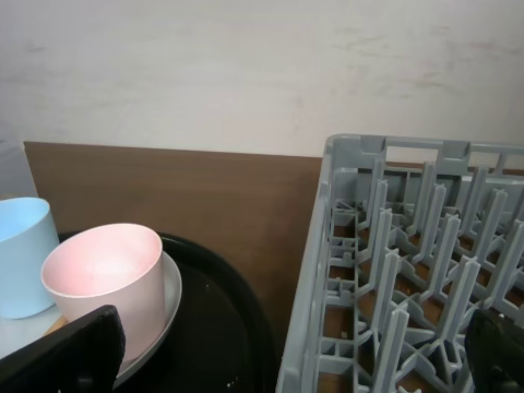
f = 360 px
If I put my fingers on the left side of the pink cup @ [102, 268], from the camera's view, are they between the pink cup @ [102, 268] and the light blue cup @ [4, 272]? Yes.
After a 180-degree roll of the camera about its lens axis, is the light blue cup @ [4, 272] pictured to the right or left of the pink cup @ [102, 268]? Right.
